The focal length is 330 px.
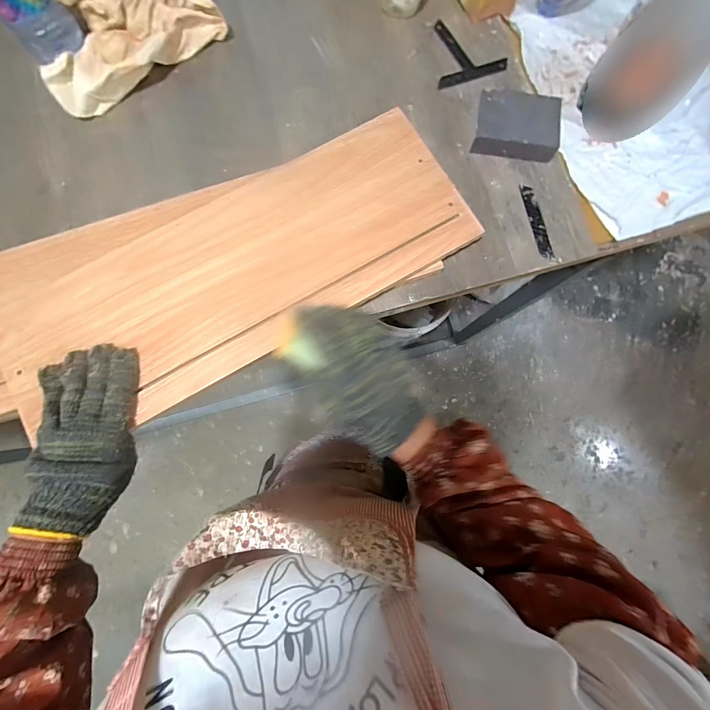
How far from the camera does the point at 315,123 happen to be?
40.9 cm

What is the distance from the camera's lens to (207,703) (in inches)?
6.29

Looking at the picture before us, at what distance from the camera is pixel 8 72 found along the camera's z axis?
41.7 centimetres

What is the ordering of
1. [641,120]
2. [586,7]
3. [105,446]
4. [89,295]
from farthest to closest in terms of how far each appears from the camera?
[586,7] → [641,120] → [89,295] → [105,446]

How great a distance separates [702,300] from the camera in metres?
1.189

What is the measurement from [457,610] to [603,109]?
557 mm

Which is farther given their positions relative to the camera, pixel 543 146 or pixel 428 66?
pixel 428 66

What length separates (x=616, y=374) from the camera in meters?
1.187

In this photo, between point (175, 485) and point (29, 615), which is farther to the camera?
point (175, 485)

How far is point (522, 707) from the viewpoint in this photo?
0.138 metres

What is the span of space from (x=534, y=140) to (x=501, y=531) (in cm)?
41.6

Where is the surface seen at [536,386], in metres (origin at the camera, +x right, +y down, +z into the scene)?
(0.664, 0.116, 1.190)

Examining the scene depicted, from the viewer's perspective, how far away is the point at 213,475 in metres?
1.177

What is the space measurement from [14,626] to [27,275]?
0.333 m

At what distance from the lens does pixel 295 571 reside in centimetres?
21.2

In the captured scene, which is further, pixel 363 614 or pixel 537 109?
pixel 537 109

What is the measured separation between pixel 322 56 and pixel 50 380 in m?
0.495

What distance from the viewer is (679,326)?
117.5 cm

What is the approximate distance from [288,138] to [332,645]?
1.615ft

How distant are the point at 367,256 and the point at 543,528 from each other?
0.976 ft

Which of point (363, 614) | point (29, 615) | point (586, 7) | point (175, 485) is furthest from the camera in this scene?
point (175, 485)

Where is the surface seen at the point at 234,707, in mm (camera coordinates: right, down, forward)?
(-58, 170, 157)

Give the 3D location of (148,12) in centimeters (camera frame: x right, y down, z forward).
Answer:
(-24.8, -41.2, 39.1)
